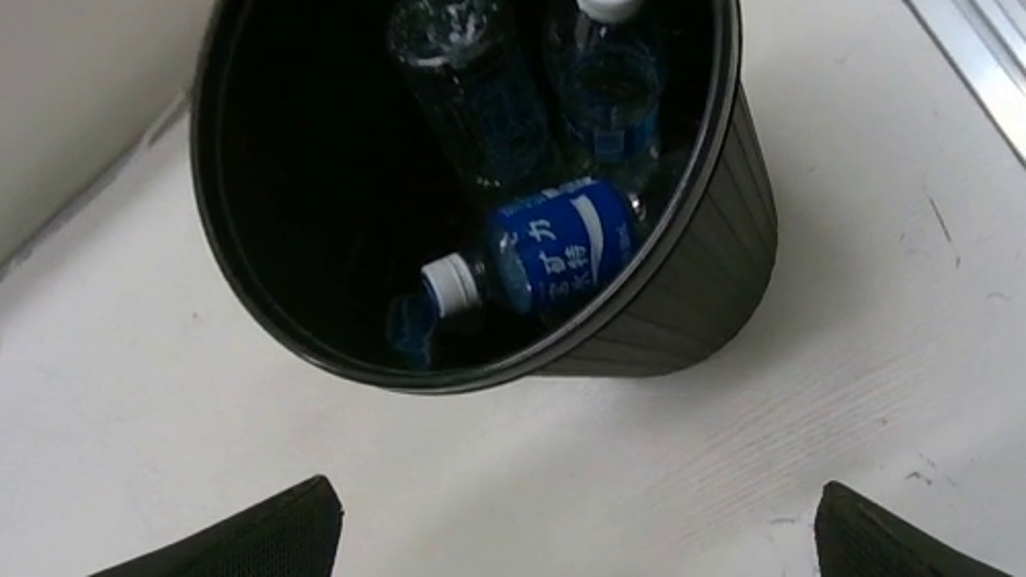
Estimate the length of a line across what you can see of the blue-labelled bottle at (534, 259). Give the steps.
Physical size ~ 12.7 cm
Edge pixels: (428, 297), (635, 223)
Size in pixels = sqrt((635 - 428)**2 + (297 - 223)**2) = 220 px
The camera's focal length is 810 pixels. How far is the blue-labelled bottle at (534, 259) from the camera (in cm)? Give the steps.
Depth = focal length * physical size / size in pixels = 810 * 12.7 / 220 = 46.8 cm
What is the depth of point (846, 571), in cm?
13.1
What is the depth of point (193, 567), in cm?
10.0
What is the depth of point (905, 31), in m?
0.500
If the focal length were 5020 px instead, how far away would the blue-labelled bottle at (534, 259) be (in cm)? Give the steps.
Depth = focal length * physical size / size in pixels = 5020 * 12.7 / 220 = 289.8 cm
